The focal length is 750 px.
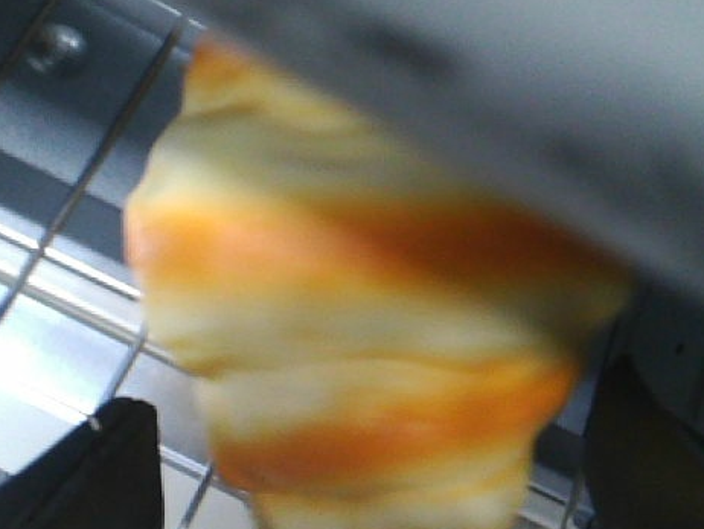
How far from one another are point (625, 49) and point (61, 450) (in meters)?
0.08

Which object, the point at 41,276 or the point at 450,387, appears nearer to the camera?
the point at 450,387

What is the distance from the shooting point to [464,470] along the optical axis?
108 mm

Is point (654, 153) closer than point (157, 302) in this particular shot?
Yes

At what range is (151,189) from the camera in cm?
10.7

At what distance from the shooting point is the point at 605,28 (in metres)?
0.07

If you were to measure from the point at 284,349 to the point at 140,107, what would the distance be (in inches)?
4.14

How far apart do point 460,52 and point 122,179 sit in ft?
0.40

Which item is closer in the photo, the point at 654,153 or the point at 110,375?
the point at 654,153

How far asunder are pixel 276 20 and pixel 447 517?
0.07 meters

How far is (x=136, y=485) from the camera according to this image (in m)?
0.11

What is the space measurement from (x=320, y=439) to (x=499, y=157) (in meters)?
0.05

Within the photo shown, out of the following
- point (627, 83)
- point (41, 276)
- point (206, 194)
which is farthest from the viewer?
point (41, 276)

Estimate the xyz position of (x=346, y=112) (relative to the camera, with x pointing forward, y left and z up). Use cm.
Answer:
(10.1, 0.1, 2.1)

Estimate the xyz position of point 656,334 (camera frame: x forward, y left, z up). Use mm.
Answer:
(195, -78, -18)

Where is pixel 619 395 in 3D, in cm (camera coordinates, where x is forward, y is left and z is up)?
(10.8, -3.8, -1.9)

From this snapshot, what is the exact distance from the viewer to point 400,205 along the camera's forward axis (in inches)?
3.97

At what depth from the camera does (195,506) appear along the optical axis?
6.64 inches

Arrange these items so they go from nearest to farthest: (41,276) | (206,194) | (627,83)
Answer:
1. (627,83)
2. (206,194)
3. (41,276)

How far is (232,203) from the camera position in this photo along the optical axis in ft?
0.33

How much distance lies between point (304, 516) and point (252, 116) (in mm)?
59

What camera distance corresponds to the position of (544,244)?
0.346 ft

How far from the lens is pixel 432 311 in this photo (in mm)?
101
